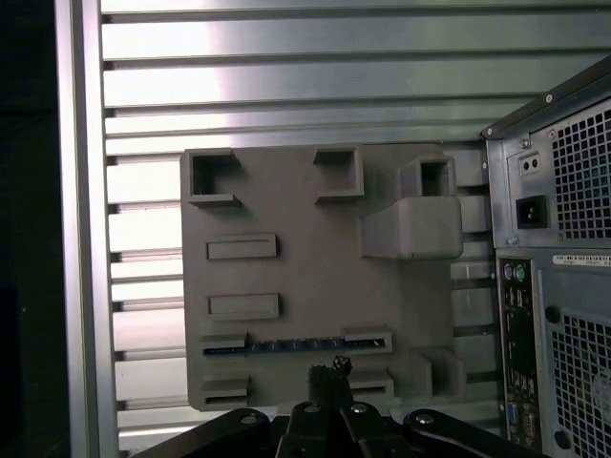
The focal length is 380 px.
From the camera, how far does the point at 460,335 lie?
0.316 meters

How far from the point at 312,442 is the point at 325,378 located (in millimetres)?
65

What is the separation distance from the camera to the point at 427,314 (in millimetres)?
308

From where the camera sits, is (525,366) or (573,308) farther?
(525,366)

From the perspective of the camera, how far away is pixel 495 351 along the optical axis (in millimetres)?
315

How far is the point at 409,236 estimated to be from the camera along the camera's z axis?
0.170 meters

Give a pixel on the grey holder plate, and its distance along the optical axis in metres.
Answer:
[305,267], 0.302 metres

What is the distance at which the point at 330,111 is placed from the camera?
1.032 feet

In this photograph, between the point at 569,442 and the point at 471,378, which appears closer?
the point at 569,442

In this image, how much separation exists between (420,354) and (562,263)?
0.120m

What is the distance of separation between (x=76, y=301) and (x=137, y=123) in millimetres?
151

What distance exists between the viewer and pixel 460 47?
1.059ft

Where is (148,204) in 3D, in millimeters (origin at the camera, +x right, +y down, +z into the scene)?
(-128, -23, 306)

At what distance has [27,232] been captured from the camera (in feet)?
3.356

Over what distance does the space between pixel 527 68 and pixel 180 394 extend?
1.319ft

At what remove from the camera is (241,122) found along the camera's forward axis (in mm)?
310

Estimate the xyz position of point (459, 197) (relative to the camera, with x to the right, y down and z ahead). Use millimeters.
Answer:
(131, -31, 319)
